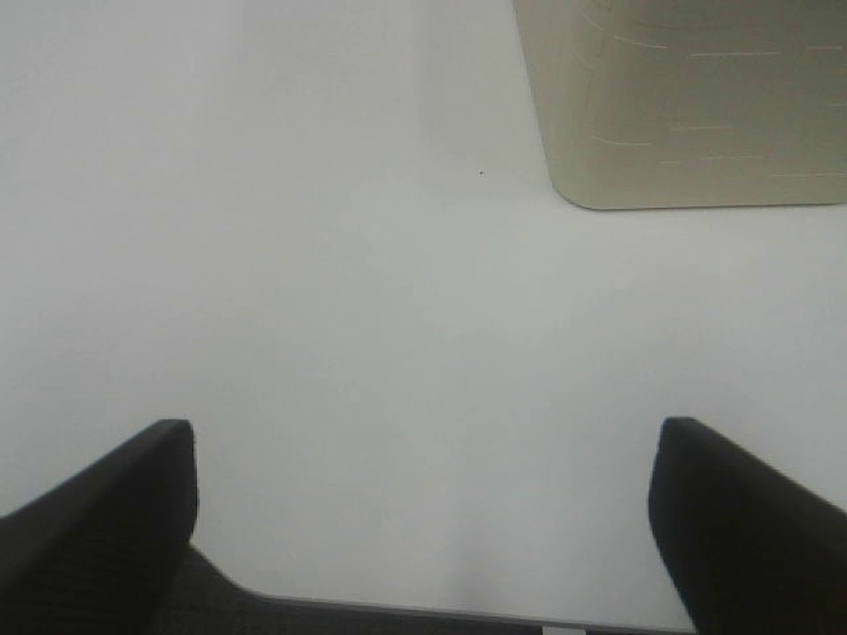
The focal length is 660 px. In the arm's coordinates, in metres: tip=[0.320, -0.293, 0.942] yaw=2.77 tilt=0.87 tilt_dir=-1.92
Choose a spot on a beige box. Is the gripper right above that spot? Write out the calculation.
Beige box: at (688, 107)
Going straight down, the gripper lands at: (426, 586)
Offset right in the picture ≈ 0.140 m
Offset up in the picture ≈ 0.224 m
Picture right, in the arm's axes = (cos(yaw), sin(yaw)) = (cos(2.77), sin(2.77)) = (-0.932, 0.363)
Picture up, in the arm's axes = (-sin(yaw), cos(yaw)) = (-0.363, -0.932)
Move = offset right * picture right + offset up * picture up = 0.140 * (-0.932, 0.363) + 0.224 * (-0.363, -0.932) = (-0.212, -0.158) m
New position = tip + move = (0.320, -0.293) + (-0.212, -0.158) = (0.108, -0.451) m
Length of the move = sqrt((-0.212)^2 + (-0.158)^2) = 0.264 m
Lined up (within 0.02 m)? 0.264 >= 0.02, so no
